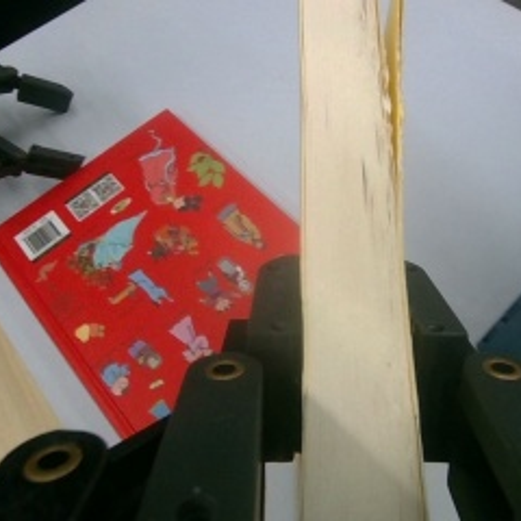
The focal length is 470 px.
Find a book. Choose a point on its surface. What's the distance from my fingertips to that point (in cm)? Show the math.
Where the fingertips would meet: pixel (331, 297), depth ≈ 11.2 cm
Book: pixel (137, 248), depth ≈ 33.7 cm
Forward = object depth − fingertip depth = 33.7 − 11.2 = 22.5 cm
Right of the fingertips ≈ -12.1 cm
Down from the fingertips ≈ -1.8 cm
Distance = √(forward² + right² + down²) = √(22.5² + (-12.1)² + (-1.8)²) = 25.6 cm
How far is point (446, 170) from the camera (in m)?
0.356
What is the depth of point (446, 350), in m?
0.079
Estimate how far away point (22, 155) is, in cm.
33.7
